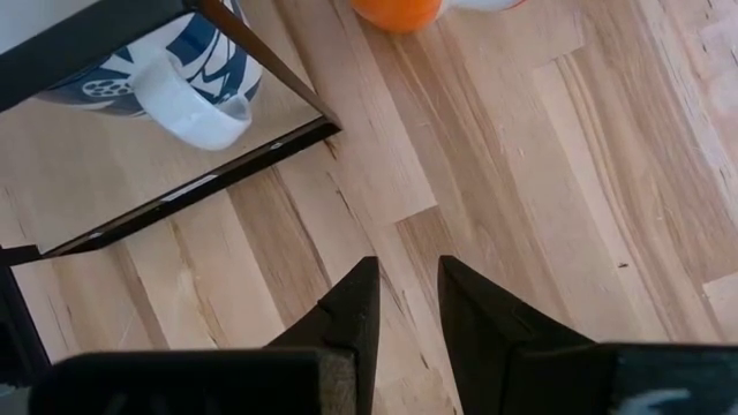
(1) If the next step is backing off from the blue-and-white mug seen at (180, 78), which way, right or left in the camera image, should the gripper head?
Solution: right
(2) The handle seen at (209, 126) would fall on which page of a book spread, right or left, if the image is printed mirrored?
Solution: right
